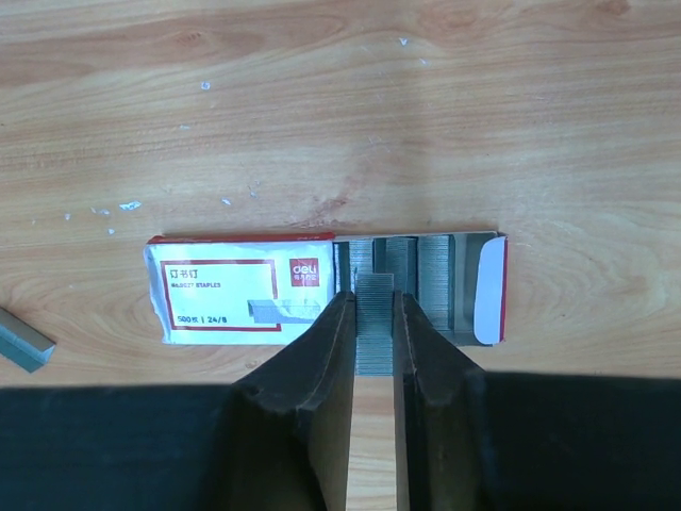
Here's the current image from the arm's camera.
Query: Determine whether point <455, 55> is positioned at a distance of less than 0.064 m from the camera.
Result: No.
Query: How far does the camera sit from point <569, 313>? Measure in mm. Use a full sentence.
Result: The distance between the lens and point <569, 313> is 157 mm.
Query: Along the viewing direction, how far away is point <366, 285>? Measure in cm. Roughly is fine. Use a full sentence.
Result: The distance between the lens and point <366, 285> is 15 cm.
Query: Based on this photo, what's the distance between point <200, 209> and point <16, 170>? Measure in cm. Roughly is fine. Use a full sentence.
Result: Between point <200, 209> and point <16, 170>, the distance is 7 cm.
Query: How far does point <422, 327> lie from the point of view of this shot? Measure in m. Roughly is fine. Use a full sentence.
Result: Point <422, 327> appears at a camera distance of 0.11 m.
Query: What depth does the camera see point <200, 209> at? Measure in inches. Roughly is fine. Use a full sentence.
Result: The z-distance from the camera to point <200, 209> is 7 in.
